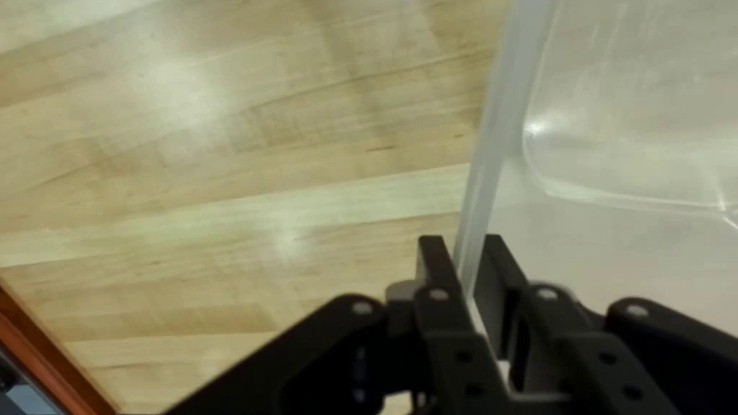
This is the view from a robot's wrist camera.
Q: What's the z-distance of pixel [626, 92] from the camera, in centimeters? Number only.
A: 21.9
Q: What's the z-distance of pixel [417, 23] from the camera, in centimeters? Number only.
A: 22.0
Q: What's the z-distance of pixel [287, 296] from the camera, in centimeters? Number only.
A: 33.2
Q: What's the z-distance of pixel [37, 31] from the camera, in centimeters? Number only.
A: 25.8
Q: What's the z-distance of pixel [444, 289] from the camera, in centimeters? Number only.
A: 12.7
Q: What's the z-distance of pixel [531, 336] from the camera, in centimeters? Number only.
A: 11.9
